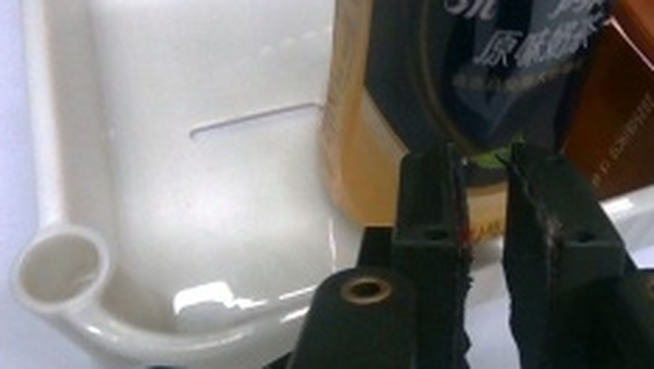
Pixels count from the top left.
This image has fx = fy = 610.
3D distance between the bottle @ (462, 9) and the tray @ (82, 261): 79 millimeters
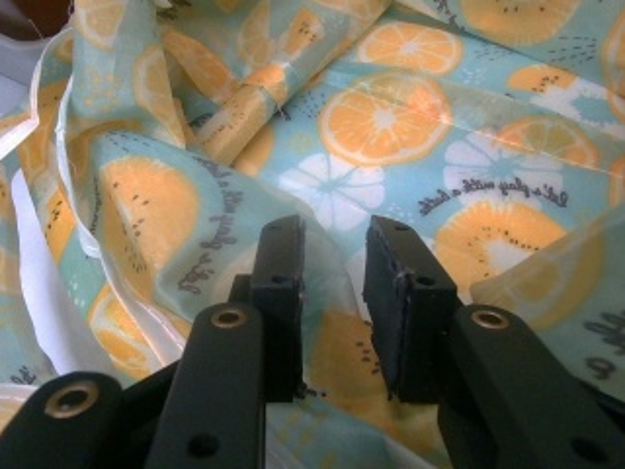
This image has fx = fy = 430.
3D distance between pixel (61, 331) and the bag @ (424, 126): 158 millimeters
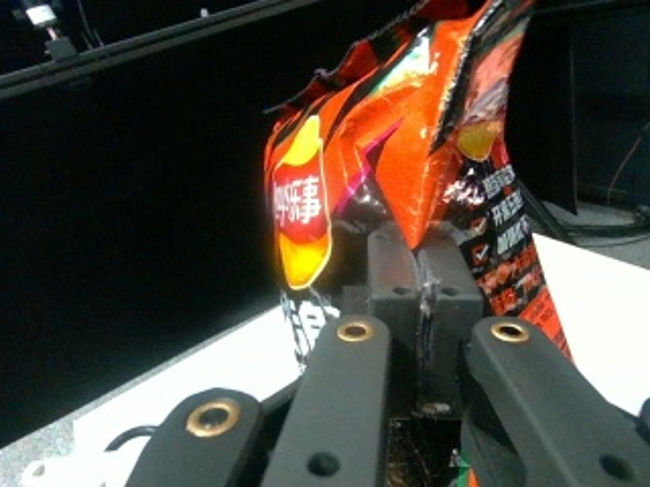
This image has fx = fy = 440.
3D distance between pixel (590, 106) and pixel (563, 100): 125 millimeters
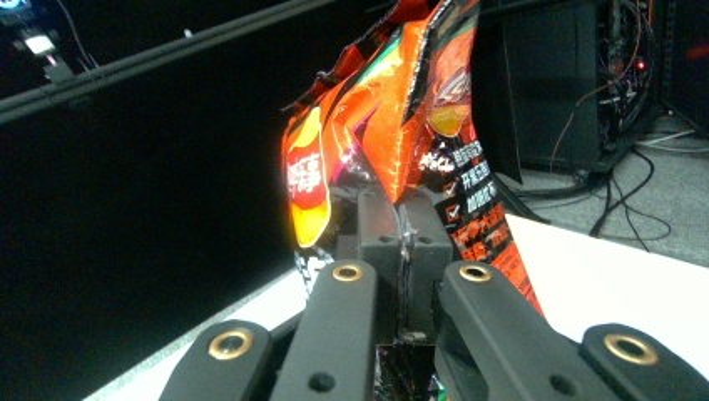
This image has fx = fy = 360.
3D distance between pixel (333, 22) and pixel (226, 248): 764 millimeters
